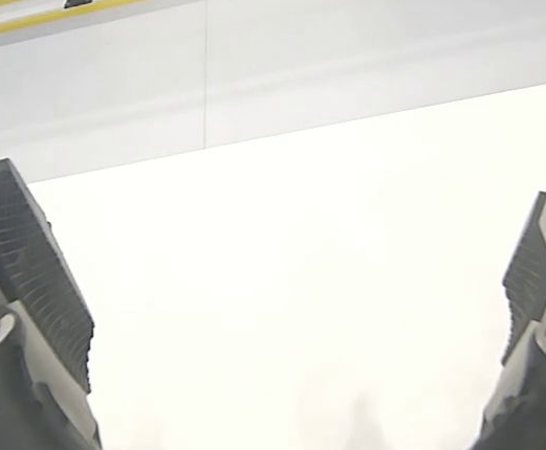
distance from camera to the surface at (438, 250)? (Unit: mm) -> 310 millimeters
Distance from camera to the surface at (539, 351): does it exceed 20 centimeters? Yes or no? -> no
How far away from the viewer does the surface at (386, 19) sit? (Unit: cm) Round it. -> 167 centimeters
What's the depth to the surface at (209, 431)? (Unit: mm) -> 277 millimeters
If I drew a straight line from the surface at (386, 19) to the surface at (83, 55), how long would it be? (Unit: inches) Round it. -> 45 inches
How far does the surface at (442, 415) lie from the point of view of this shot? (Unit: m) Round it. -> 0.26 meters
